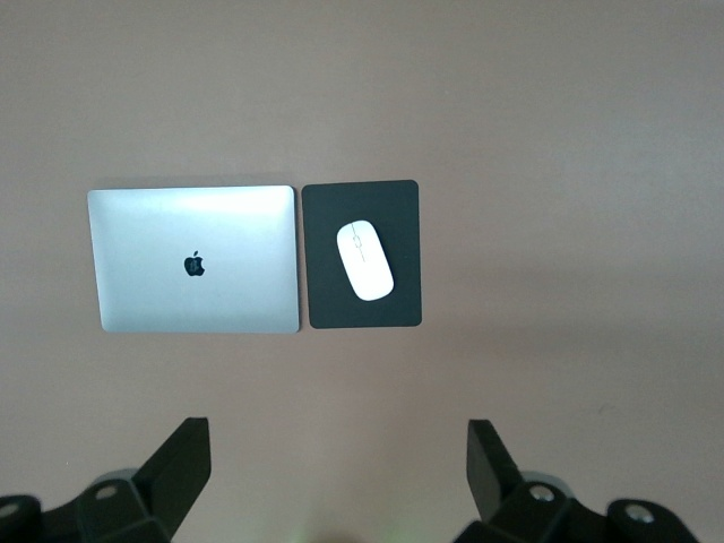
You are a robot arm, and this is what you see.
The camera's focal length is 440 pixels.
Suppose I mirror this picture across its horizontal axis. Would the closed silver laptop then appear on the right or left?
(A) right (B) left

B

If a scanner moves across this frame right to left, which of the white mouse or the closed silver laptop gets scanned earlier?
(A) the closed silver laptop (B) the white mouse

B

